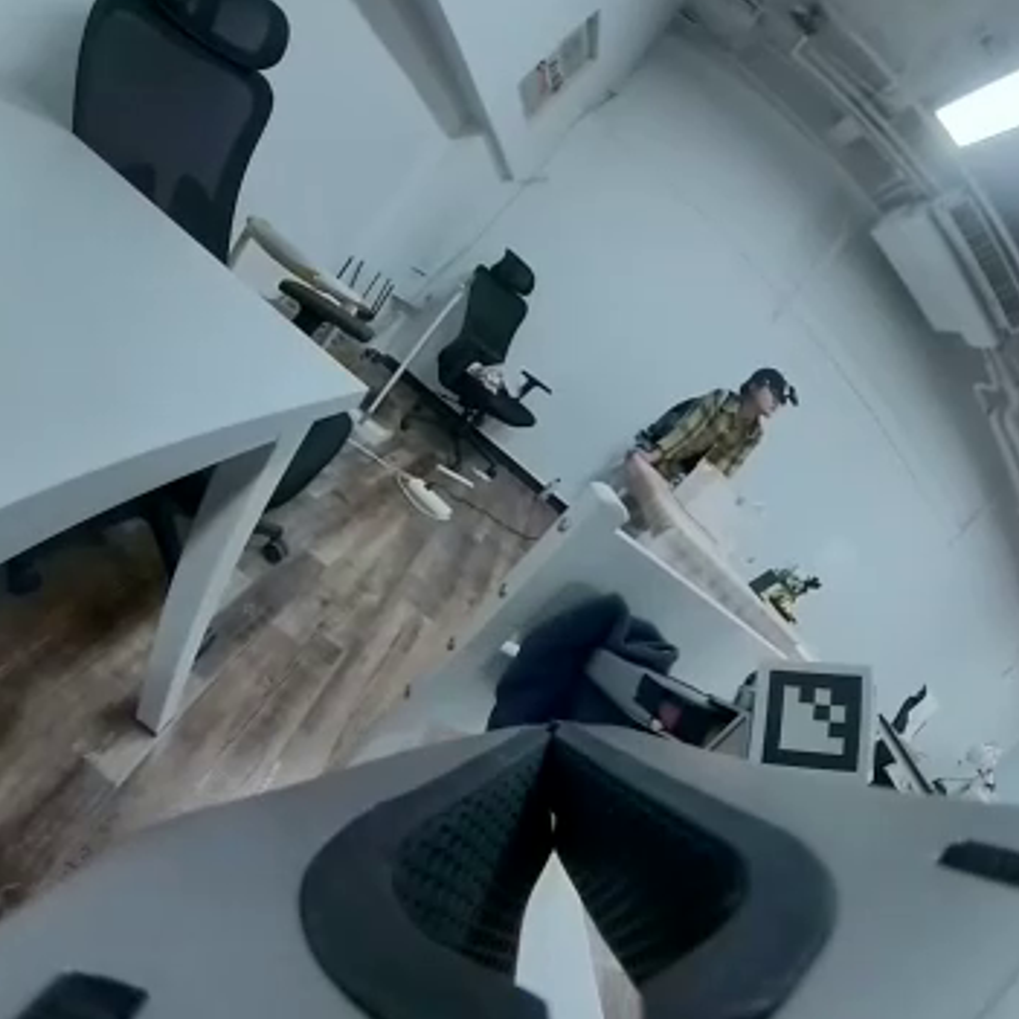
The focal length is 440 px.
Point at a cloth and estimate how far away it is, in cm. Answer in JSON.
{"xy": [706, 428], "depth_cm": 206.0}
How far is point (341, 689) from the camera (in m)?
0.96
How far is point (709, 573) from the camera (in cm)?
129.5
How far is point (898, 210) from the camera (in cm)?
191.9
